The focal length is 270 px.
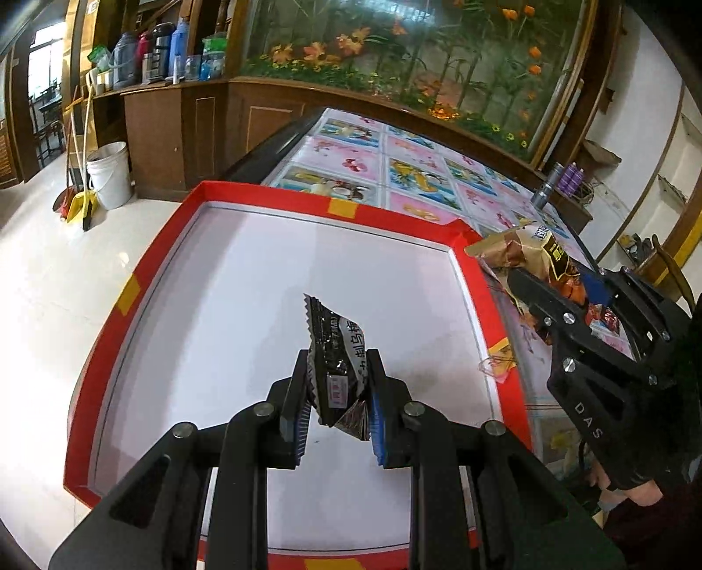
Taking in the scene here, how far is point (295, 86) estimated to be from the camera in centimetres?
103.1

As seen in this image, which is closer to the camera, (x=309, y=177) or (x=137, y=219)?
(x=309, y=177)

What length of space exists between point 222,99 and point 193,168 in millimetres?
421

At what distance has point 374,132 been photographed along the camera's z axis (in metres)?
0.552

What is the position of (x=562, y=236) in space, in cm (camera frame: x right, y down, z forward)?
(58.5, -13.1, 51.4)

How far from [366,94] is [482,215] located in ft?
3.678

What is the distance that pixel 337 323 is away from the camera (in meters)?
0.099

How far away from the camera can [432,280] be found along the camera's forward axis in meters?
0.242

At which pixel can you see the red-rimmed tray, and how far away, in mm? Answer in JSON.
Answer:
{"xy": [280, 197], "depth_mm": 235}

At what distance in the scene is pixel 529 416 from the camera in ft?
0.573

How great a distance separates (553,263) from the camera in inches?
4.63

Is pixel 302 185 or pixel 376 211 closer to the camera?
pixel 376 211

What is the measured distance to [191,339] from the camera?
14.9cm

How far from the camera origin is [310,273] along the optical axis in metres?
0.211

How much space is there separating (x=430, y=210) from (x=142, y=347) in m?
0.370

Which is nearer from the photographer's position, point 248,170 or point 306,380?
point 306,380

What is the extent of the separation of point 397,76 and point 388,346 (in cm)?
143.9

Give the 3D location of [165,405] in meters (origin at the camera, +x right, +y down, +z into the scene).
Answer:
(-0.095, 0.066, 0.117)

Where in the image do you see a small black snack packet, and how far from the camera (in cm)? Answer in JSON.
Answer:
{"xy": [335, 360], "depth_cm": 9.3}
